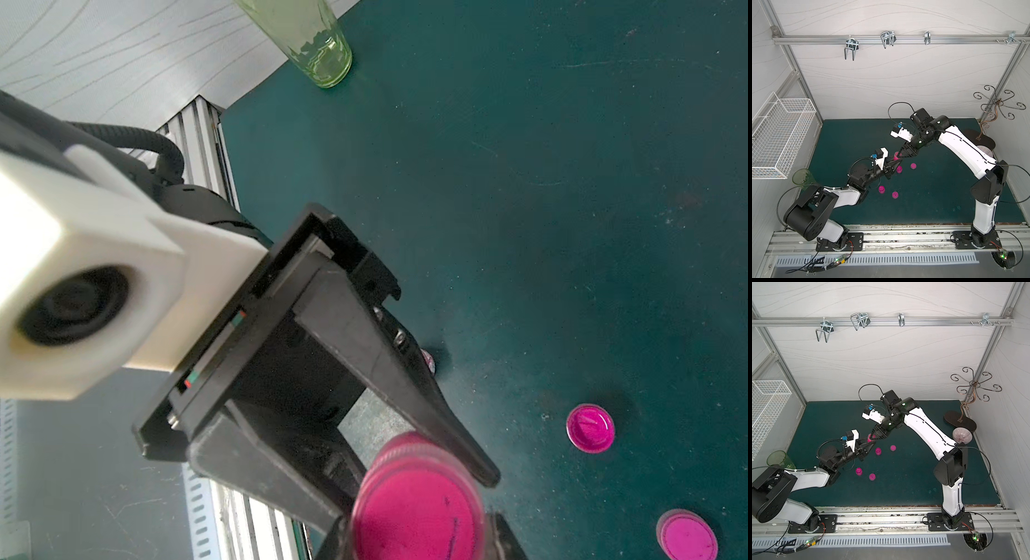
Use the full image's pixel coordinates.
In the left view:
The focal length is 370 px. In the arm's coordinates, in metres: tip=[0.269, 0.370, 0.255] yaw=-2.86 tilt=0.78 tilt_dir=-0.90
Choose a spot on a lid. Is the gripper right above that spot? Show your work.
Lid: at (419, 535)
Going straight down, the gripper lands at: (412, 537)
Gap right in the picture ≈ 0.004 m
Gap up in the picture ≈ 0.003 m
Picture right, in the arm's axes = (cos(yaw), sin(yaw)) = (cos(-2.86), sin(-2.86)) = (-0.961, -0.278)
Picture up, in the arm's axes = (-sin(yaw), cos(yaw)) = (0.278, -0.961)
Move = gap right × picture right + gap up × picture up = 0.004 × (-0.961, -0.278) + 0.003 × (0.278, -0.961) = (-0.003, -0.004) m
Target = tip + move = (0.269, 0.370) + (-0.003, -0.004) = (0.266, 0.366) m
Distance to move = √((-0.003)² + (-0.004)²) = 0.005 m
Lined up (within 0.02 m)? 0.005 < 0.02, so yes
